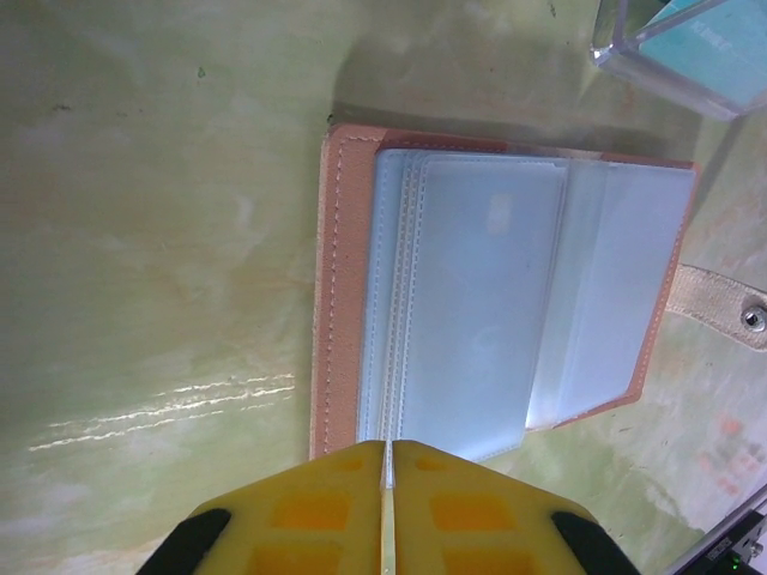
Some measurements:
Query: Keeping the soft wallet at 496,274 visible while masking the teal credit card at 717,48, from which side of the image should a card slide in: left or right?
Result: Right
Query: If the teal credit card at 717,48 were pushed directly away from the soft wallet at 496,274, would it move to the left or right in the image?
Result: Right
